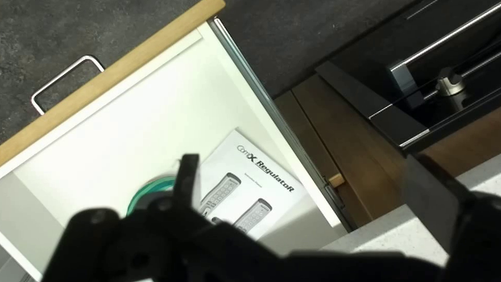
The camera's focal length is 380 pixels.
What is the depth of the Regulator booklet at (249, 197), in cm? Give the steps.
Physical span ≈ 14.6 cm
Endpoints: (205, 160), (277, 220)
Span in pixels = √((277 − 205)² + (220 − 160)²) = 94 px
Distance = focal length × physical span ÷ span in pixels = 380 × 14.6 ÷ 94 = 59.0 cm
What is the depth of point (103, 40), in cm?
128.6
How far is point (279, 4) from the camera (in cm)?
121.8
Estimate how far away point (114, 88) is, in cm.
43.3
